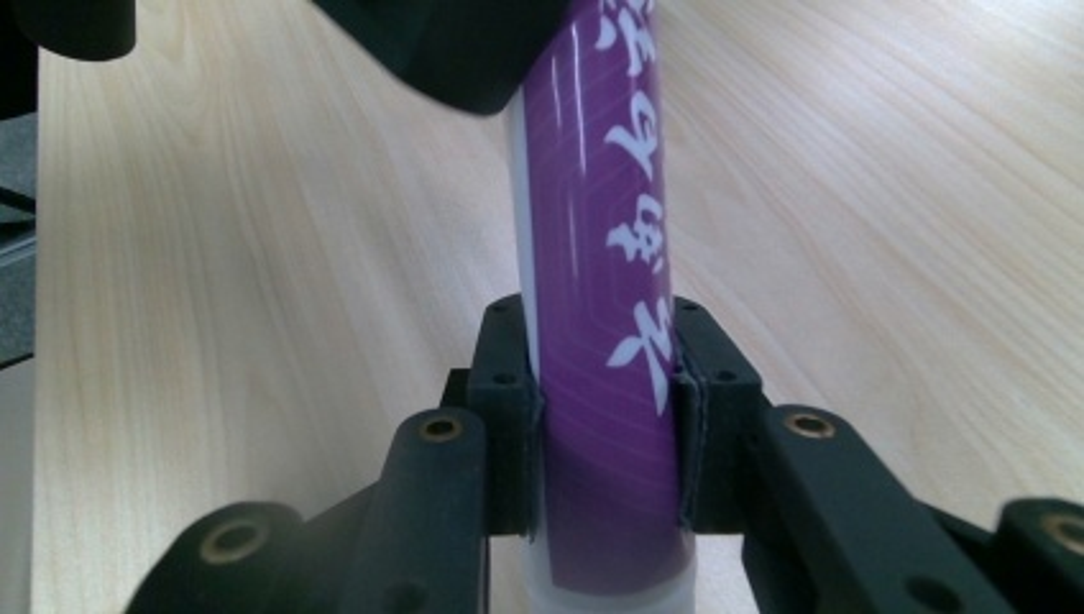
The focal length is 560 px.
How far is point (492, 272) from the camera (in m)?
0.205
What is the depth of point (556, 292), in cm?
7.8
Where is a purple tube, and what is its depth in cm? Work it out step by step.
Position in the image: (584, 108)
Opposite edges: (528, 303), (669, 292)
Apparent span = √((669 − 528)² + (303 − 292)²) = 141 px
Physical span ≈ 2.0 cm
Distance from the camera = focal length × physical span / apparent span = 560 × 2.0 / 141 = 7.9 cm
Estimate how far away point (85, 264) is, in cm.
22.3
